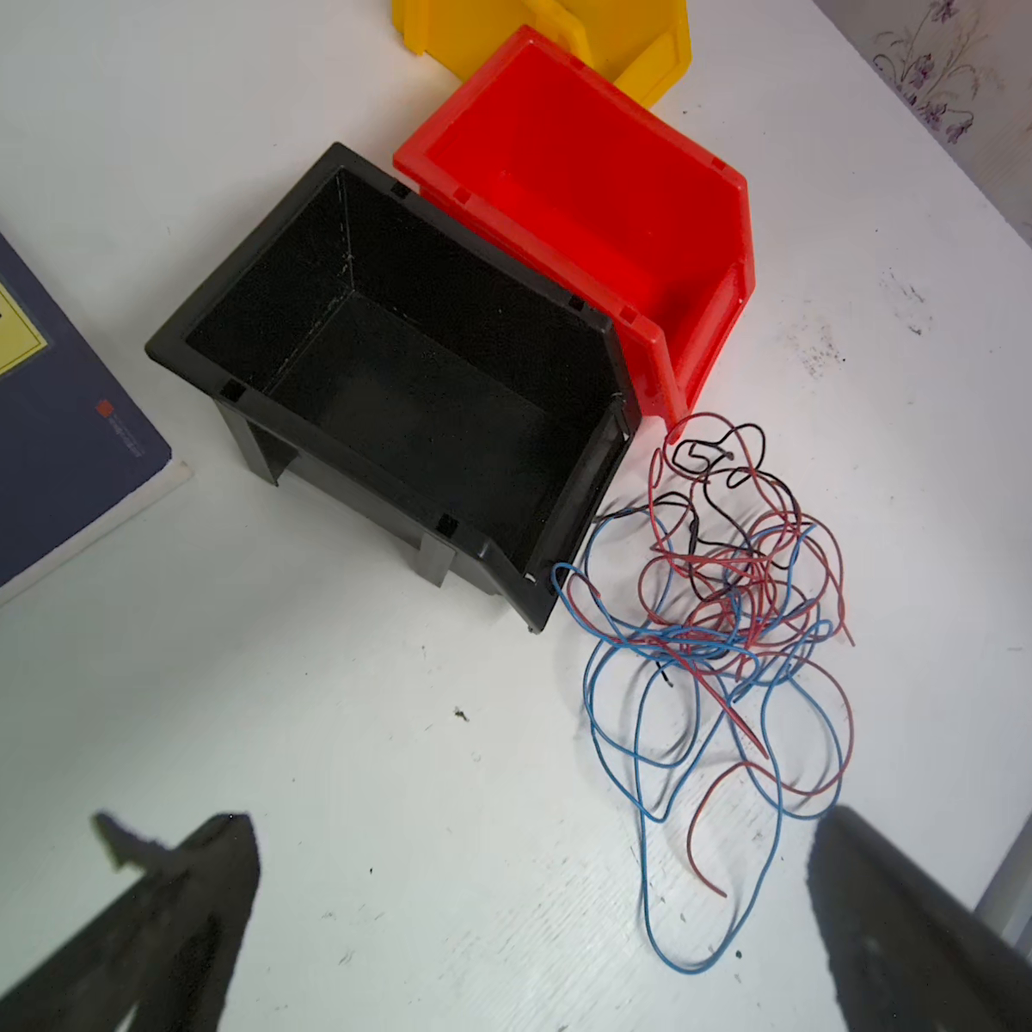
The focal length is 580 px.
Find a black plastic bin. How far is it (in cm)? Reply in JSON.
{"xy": [404, 371], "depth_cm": 30.7}
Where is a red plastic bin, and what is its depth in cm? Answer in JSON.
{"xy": [542, 156], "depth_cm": 33.9}
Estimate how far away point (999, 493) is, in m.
0.390
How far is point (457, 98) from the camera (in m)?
0.273
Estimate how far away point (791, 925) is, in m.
0.275
